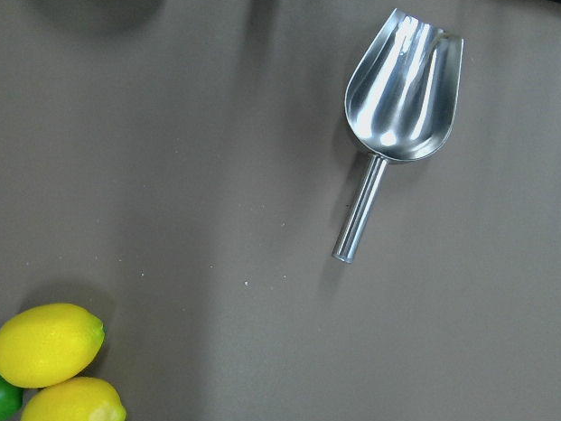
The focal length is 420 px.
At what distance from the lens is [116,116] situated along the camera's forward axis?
1.271 feet

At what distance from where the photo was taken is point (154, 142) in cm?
39.0

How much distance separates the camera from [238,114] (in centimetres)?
39.2

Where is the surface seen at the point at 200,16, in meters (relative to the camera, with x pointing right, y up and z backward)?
(-0.075, 0.180, -0.387)

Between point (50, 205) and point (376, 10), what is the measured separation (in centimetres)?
35.6

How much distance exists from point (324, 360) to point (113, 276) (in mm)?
217

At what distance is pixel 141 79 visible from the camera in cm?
38.7

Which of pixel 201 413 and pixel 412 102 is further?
pixel 201 413

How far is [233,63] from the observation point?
1.278 ft

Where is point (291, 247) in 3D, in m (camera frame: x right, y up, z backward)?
(0.010, -0.036, -0.399)

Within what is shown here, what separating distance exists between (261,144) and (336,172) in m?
0.076

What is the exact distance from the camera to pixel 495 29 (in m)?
0.398

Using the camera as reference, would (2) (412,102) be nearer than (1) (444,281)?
Yes

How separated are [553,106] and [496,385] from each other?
279 millimetres

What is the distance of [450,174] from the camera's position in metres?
0.402

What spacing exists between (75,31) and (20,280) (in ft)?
0.775

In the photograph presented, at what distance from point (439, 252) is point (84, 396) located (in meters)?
0.342

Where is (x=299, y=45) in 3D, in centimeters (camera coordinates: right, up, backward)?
(1.8, 15.5, -39.1)

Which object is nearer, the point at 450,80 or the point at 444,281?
the point at 450,80

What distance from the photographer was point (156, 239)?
0.393 metres

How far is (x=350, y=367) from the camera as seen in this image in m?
0.405
